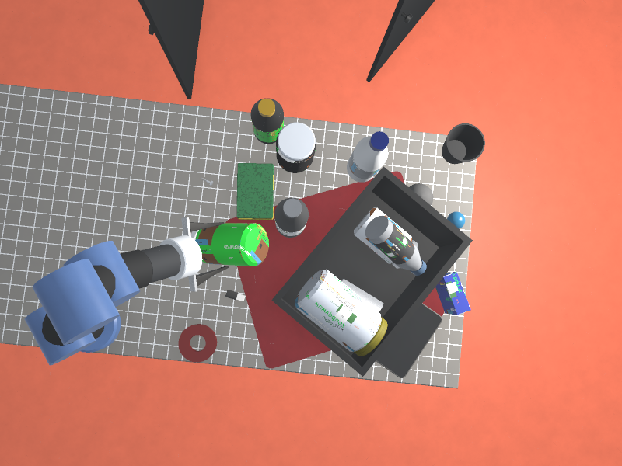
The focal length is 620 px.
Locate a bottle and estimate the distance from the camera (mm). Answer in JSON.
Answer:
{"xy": [267, 119], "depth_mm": 1108}

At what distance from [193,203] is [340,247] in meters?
0.303

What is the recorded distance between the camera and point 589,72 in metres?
2.225

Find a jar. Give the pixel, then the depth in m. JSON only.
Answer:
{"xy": [295, 147], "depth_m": 1.113}

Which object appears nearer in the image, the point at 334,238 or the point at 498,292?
the point at 334,238

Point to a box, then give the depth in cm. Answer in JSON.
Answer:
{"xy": [452, 294], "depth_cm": 114.2}

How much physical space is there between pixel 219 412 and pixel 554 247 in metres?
1.283

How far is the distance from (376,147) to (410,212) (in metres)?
0.197

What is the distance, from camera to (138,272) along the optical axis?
93.6cm

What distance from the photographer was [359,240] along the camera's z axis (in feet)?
4.022

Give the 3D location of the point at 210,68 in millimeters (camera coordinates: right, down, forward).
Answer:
(-352, -574, 2161)

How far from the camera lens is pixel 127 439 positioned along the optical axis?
203.9cm

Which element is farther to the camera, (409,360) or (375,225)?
(409,360)

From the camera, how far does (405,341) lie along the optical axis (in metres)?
1.208

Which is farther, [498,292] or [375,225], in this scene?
[498,292]

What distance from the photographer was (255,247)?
1.097 metres

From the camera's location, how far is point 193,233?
1151mm

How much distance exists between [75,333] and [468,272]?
5.255ft

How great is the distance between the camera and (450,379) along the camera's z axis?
47.85 inches

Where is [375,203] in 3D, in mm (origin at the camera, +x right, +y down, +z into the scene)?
(128, -58, 1234)
